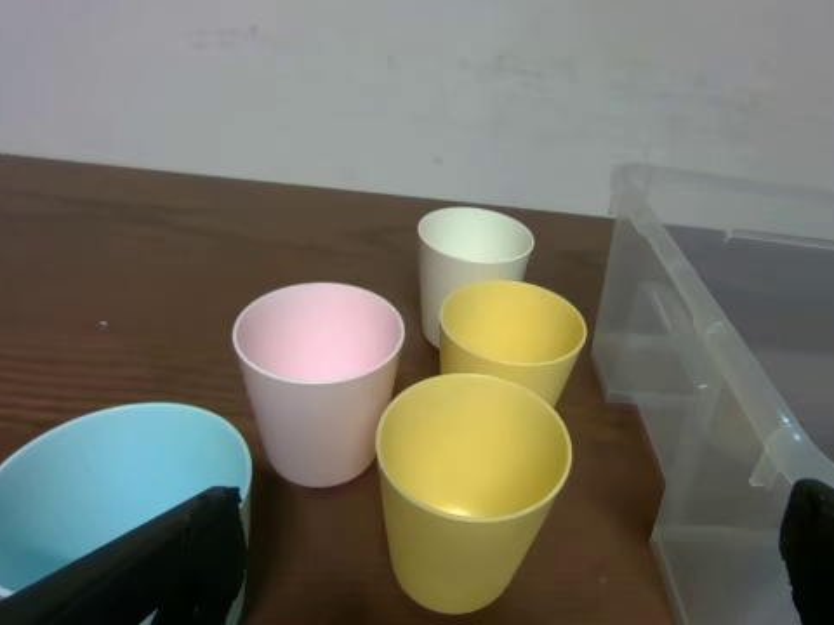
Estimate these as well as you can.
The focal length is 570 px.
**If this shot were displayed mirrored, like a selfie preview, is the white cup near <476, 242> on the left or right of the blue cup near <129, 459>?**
Left.

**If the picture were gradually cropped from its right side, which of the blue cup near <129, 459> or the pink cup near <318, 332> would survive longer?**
The blue cup.

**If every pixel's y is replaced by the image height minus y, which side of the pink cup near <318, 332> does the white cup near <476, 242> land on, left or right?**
Right.

